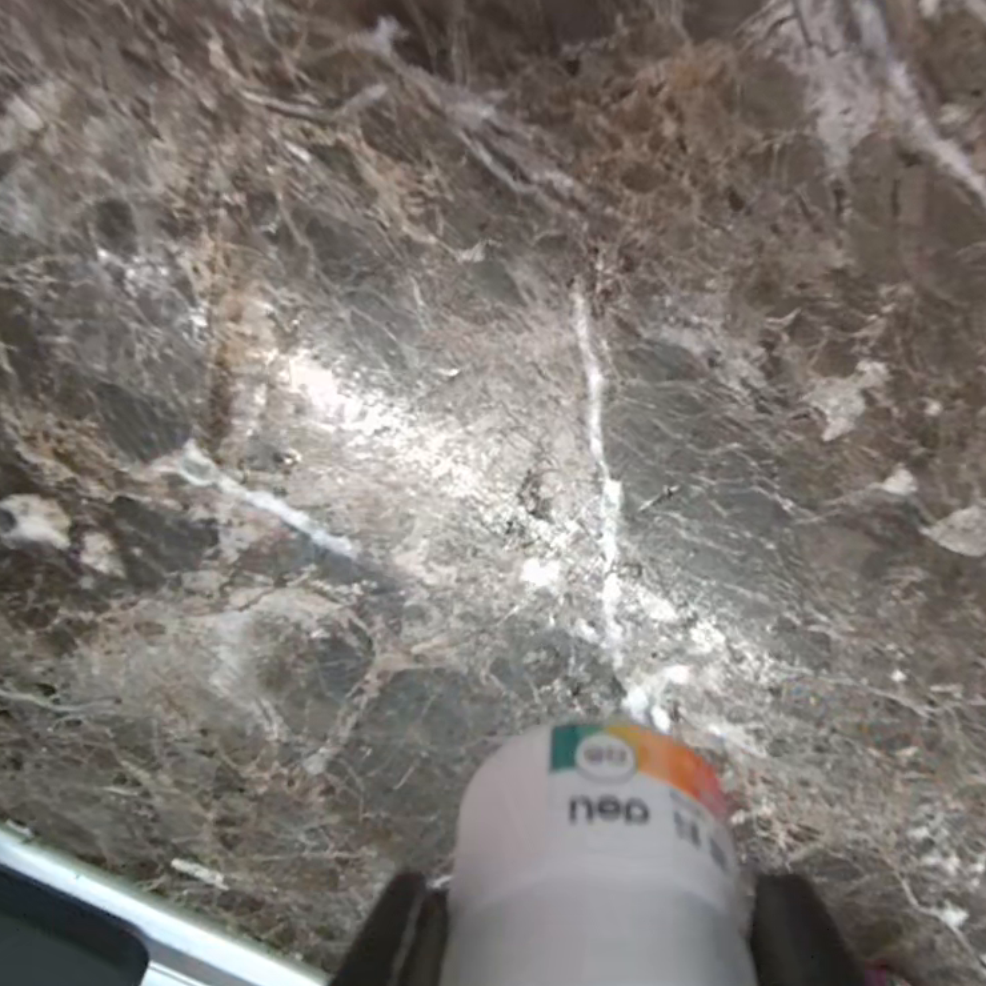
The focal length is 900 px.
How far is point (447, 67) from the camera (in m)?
0.159
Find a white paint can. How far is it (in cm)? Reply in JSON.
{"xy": [594, 946], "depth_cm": 7.3}
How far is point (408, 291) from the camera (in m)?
0.173
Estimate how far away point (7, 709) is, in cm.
20.5
